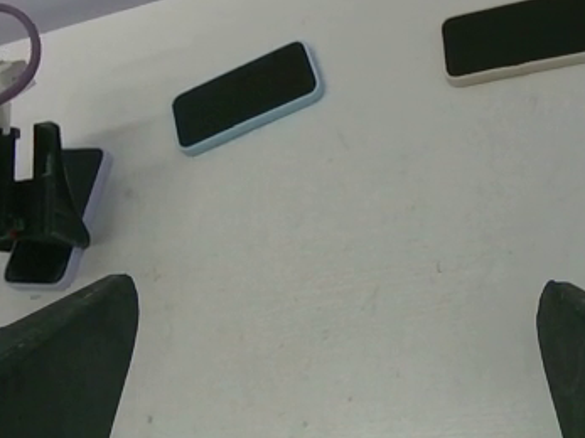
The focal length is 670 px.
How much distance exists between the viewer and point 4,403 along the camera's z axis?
9.5cm

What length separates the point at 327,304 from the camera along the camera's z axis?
1.708 ft

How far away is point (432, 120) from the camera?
0.559 m

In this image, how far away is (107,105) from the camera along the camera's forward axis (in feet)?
2.363

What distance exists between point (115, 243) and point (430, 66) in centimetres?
33.1

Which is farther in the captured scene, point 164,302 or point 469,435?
point 164,302

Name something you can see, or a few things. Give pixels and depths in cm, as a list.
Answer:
- lavender phone (39, 263): 63.1 cm

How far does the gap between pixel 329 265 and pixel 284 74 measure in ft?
0.671

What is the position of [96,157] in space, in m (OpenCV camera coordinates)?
(-0.193, -0.061, 0.676)

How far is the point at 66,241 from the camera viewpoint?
594 mm

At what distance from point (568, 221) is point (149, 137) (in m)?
0.409

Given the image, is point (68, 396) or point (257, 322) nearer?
point (68, 396)

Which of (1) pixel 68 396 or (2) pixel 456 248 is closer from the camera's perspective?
(1) pixel 68 396

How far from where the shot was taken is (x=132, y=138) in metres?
0.684

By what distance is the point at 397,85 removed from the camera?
590mm

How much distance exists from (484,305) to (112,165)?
15.54 inches

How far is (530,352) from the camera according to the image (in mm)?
445

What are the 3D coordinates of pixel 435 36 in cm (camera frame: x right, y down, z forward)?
(13.2, -16.8, 59.8)
